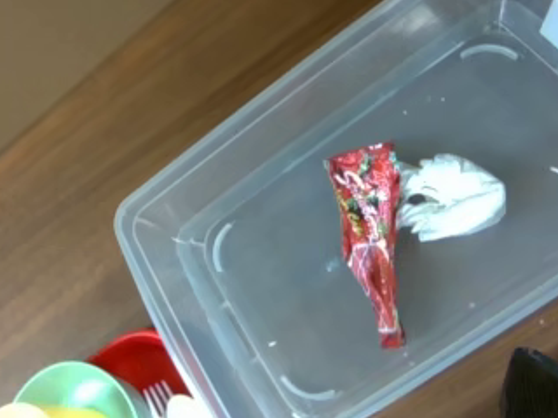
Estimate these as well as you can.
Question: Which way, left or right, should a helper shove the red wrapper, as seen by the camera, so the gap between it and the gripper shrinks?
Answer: left

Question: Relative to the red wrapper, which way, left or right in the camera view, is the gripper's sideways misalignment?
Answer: left

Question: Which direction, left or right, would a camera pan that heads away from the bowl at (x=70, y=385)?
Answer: right

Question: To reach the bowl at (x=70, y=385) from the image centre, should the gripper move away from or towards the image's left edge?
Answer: towards

